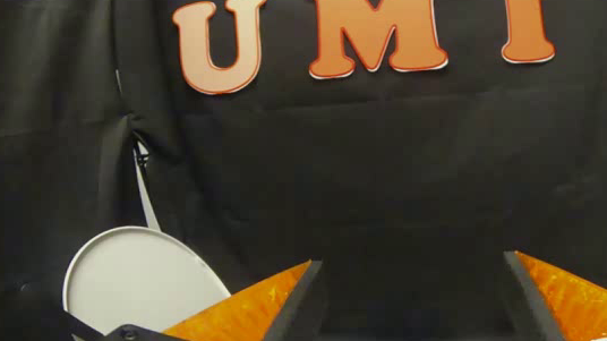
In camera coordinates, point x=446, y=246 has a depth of 1.121 meters.
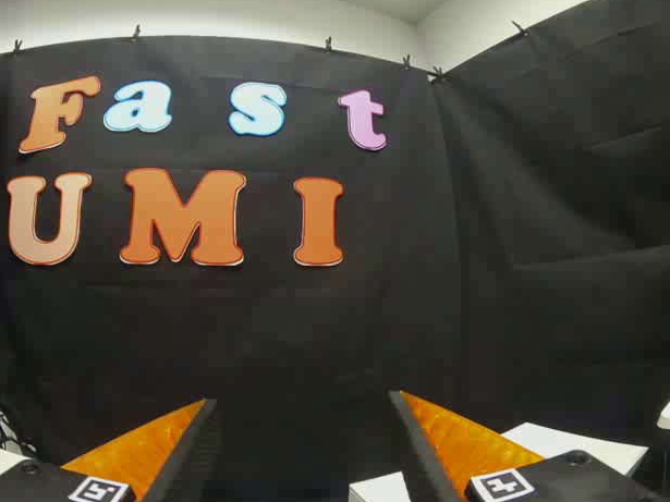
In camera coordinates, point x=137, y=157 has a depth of 1.026 meters.
